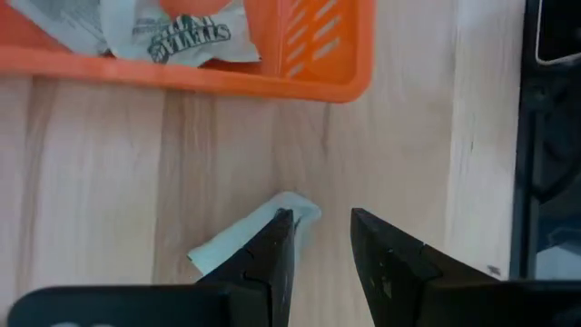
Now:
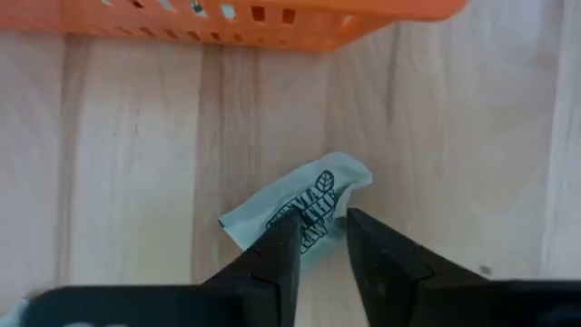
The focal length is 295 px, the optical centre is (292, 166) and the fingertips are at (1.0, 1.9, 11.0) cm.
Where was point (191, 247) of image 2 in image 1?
[151, 270]
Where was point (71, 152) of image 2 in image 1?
[35, 178]
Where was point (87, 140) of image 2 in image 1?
[52, 168]
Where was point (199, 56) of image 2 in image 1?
[161, 98]
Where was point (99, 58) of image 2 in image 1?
[65, 96]
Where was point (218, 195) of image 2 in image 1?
[178, 223]
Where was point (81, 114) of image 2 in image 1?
[46, 146]
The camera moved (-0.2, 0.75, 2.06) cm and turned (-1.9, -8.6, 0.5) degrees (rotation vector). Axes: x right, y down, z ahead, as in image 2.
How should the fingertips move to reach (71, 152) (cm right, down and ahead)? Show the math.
Match in image 1: (35, 178)
Lens distortion: small
Without the rotation = (35, 178) rotated by (1.9, 8.6, -0.5) degrees = (105, 169)
Shift in x = 105 − 71 = 34 px
Pixels from centre = 105 − 292 = -187 px
Depth = (focal length × move right − pixels from centre × move ahead) ÷ shift = (295 × (-0.2) − (-187) × 2.06) ÷ 34 = (-59 − (-385.22)) ÷ 34 = 326.22 ÷ 34 = 9.6 cm
Right of the camera = (x − centre x) × depth ÷ focal length = (71 − 292) × 9.6 ÷ 295 = -7.2 cm
Down from the camera = (y − centre y) × depth ÷ focal length = (152 − 166) × 9.6 ÷ 295 = -0.5 cm
Offset = (right, down, depth) − fingertips = (-7.2, -0.5, 9.6) − (1.0, 1.9, 11.0) = (-8.2, -2.4, -1.4) cm
Is that point where the fingertips would close? no
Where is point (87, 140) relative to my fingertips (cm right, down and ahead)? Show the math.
Match in image 1: (52, 168)
Lens distortion: small
Without the rotation = (52, 168) rotated by (1.9, 8.6, -0.5) degrees = (118, 160)
Shift in x = 118 − 87 = 31 px
Pixels from centre = 118 − 292 = -174 px
Depth = (focal length × move right − pixels from centre × move ahead) ÷ shift = (295 × (-0.2) − (-174) × 2.06) ÷ 31 = (-59 − (-358.44)) ÷ 31 = 299.44 ÷ 31 = 9.7 cm
Right of the camera = (x − centre x) × depth ÷ focal length = (87 − 292) × 9.7 ÷ 295 = -6.7 cm
Down from the camera = (y − centre y) × depth ÷ focal length = (140 − 166) × 9.7 ÷ 295 = -0.9 cm
Offset = (right, down, depth) − fingertips = (-6.7, -0.9, 9.7) − (1.0, 1.9, 11.0) = (-7.7, -2.8, -1.3) cm
Is that point where the fingertips would close? no
